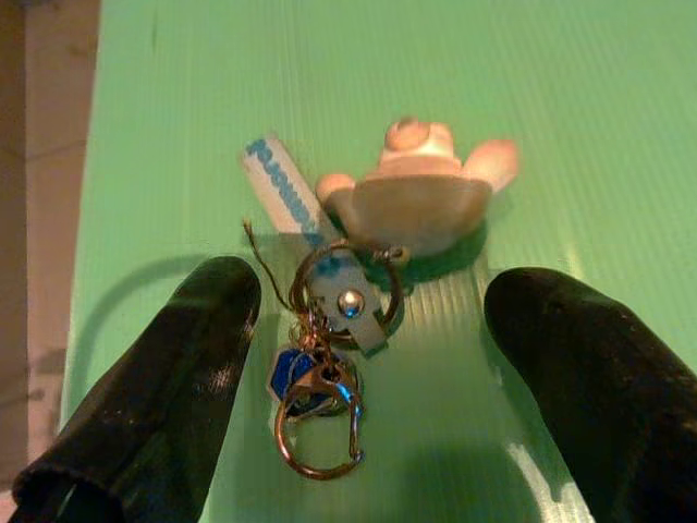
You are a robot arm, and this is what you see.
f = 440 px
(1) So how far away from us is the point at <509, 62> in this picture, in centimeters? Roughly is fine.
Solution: approx. 14 cm
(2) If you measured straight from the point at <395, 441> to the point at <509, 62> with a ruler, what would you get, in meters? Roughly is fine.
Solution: approx. 0.12 m
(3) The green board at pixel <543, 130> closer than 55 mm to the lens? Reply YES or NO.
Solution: NO
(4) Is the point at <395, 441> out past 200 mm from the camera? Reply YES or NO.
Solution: NO
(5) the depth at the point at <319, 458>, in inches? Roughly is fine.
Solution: approx. 4 in
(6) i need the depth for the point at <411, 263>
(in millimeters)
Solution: approx. 120 mm
